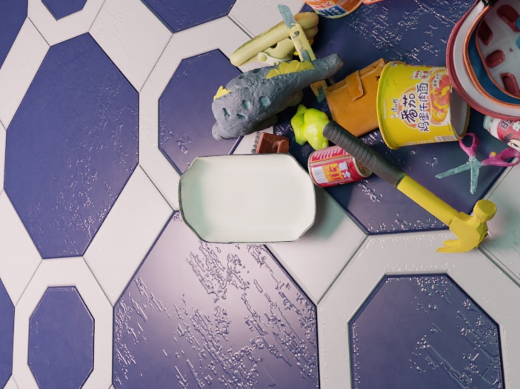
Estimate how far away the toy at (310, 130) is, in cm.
121.0
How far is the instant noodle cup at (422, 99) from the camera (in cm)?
103.5
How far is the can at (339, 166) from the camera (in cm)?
114.6
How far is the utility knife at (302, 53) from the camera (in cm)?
120.5
